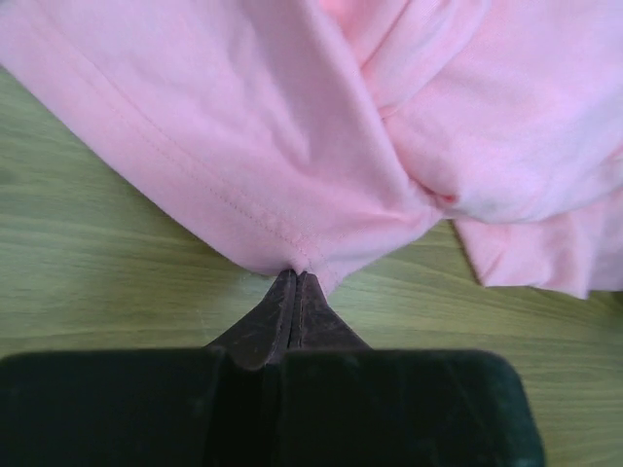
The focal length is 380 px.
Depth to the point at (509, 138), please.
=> 15.7 cm
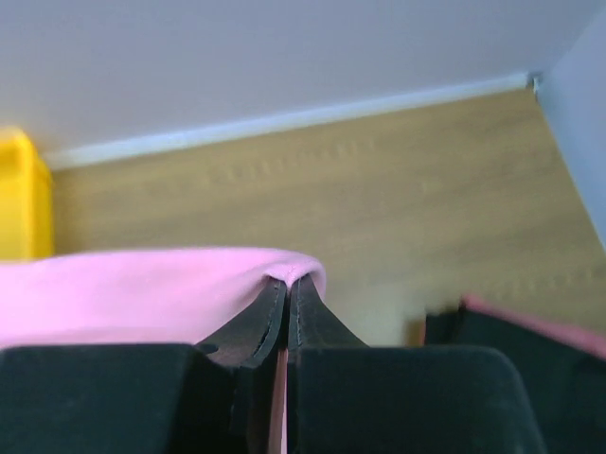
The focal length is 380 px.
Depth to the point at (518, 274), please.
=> 47.5 cm
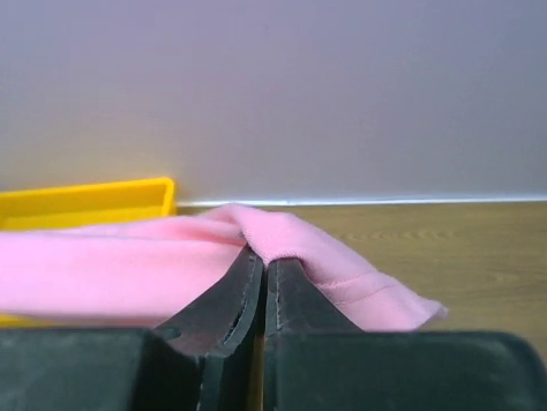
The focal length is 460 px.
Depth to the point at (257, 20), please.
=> 51.9 cm
